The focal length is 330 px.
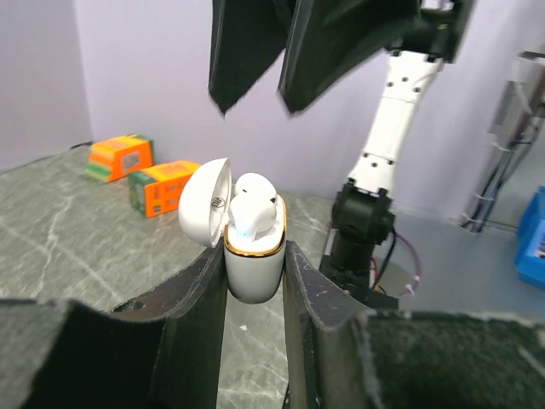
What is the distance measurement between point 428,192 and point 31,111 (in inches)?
37.17

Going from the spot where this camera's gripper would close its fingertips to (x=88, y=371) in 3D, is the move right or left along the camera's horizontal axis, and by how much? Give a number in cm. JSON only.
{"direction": "left", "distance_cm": 1.6}

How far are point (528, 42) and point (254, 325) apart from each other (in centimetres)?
68.4

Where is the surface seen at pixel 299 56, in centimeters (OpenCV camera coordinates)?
(1.0, -5.4, 11.9)

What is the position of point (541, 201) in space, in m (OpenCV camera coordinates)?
(0.509, -0.010, 0.622)

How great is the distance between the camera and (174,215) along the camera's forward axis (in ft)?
2.13

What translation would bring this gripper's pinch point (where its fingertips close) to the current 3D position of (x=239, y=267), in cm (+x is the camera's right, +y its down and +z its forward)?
(-0.5, 0.3, -3.5)

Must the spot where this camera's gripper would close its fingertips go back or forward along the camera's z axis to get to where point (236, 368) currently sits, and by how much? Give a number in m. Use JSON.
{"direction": "forward", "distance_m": 0.228}

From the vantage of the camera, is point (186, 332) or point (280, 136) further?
point (280, 136)

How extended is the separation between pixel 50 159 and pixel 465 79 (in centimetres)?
94.3

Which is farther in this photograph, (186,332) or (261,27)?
(261,27)

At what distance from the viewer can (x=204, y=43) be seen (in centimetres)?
74.9

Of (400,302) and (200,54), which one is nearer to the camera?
(400,302)

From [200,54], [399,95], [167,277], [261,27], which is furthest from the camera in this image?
[200,54]

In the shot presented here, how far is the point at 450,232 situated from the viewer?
2.321ft

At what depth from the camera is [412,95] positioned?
43.2 cm

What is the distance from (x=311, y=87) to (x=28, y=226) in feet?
2.04

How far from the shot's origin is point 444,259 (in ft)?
2.01

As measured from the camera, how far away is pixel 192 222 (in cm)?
12.0

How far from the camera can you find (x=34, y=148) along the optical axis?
0.81m

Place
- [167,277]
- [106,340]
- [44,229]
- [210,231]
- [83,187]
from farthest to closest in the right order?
[83,187], [44,229], [167,277], [210,231], [106,340]

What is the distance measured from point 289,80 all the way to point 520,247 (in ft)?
2.20

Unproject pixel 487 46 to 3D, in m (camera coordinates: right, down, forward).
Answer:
(0.403, -0.298, 0.614)

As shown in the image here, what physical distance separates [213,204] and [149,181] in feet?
1.72

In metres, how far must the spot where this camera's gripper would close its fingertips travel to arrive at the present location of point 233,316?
0.32

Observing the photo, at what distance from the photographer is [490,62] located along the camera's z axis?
62.3cm

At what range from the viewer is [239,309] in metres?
0.46
